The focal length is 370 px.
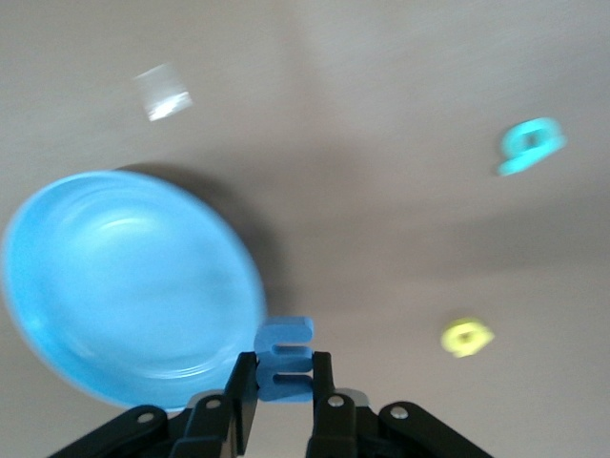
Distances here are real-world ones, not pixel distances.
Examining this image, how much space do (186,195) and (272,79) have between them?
0.093 m

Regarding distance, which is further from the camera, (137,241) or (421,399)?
(421,399)

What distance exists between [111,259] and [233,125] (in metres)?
0.141

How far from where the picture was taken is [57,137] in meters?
0.260

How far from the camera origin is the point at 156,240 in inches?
10.71

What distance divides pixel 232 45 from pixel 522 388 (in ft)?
1.059

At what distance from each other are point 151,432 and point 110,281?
0.707 feet

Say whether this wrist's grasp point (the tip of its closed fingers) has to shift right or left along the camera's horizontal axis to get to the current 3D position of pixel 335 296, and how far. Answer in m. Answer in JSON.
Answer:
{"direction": "right", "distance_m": 0.031}

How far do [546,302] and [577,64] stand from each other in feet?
0.506

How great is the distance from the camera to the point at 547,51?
209 millimetres

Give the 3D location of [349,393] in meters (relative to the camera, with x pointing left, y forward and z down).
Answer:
(-0.014, 0.127, 0.055)

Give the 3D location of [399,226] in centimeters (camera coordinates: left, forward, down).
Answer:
(-6.3, 25.3, -0.4)

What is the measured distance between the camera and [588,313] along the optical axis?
10.12 inches

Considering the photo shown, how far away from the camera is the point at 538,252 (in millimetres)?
247

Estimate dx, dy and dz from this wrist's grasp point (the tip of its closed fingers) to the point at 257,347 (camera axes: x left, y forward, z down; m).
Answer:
(0.010, -0.016, -0.016)

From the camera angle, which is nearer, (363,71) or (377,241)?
(363,71)

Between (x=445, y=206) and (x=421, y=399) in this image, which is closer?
(x=445, y=206)

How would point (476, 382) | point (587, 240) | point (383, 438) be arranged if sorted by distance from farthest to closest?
1. point (476, 382)
2. point (587, 240)
3. point (383, 438)

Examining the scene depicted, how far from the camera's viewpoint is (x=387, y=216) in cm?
25.1

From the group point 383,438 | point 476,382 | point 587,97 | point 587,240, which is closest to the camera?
point 383,438

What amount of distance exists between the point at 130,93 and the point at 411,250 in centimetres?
21.8

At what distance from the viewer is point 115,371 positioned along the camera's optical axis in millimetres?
311

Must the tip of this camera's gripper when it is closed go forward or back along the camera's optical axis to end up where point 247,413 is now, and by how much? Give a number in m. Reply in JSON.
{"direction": "back", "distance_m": 0.029}

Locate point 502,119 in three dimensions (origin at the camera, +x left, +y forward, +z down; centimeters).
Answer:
(-11.9, 22.3, -6.9)

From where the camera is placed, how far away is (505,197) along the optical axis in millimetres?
238

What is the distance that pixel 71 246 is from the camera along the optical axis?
0.279 meters

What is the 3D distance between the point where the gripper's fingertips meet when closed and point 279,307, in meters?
0.121
